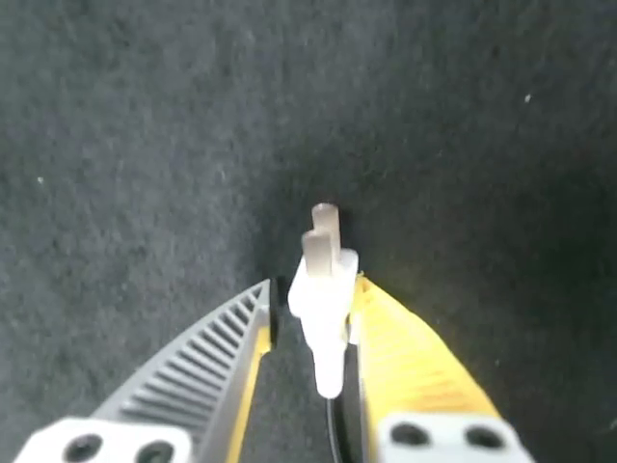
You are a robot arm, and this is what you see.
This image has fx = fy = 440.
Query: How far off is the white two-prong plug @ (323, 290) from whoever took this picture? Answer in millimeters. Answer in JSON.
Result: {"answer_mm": 107}
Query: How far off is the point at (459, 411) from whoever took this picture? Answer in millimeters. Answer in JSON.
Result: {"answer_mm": 79}
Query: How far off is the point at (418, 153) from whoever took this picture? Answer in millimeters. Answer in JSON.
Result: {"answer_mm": 112}
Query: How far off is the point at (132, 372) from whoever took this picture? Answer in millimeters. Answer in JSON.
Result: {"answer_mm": 132}
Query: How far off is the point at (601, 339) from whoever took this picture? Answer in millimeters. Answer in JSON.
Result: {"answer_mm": 127}
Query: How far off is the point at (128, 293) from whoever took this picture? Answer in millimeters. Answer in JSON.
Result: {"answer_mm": 125}
